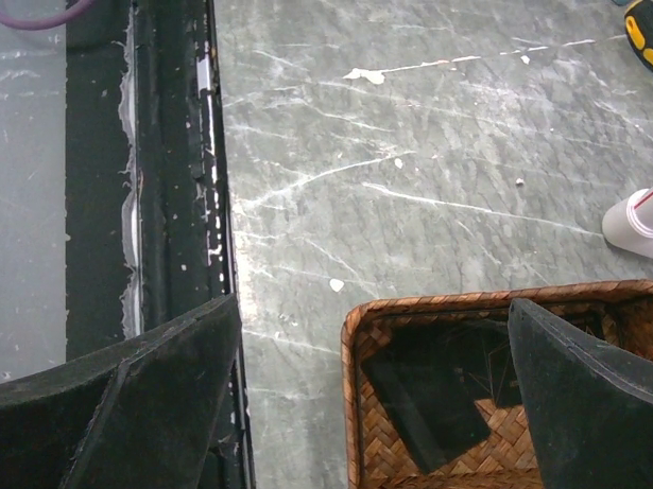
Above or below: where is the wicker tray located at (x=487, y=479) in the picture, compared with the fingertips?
Below.

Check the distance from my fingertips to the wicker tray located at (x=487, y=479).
0.186 meters.

